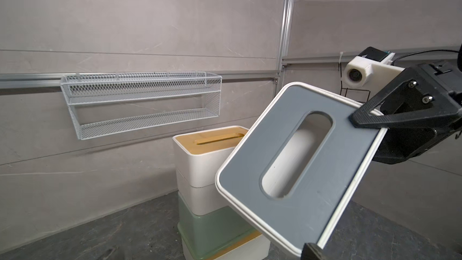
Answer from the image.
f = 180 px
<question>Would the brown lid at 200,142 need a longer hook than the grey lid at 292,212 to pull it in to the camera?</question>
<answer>yes</answer>
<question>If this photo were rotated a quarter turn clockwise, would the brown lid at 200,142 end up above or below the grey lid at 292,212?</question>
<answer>above</answer>
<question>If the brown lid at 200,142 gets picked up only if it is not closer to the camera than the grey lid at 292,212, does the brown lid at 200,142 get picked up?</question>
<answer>yes</answer>
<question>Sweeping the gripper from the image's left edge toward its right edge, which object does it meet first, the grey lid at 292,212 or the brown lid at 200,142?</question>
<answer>the brown lid</answer>
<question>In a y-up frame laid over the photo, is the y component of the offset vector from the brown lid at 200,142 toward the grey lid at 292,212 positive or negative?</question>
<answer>negative</answer>
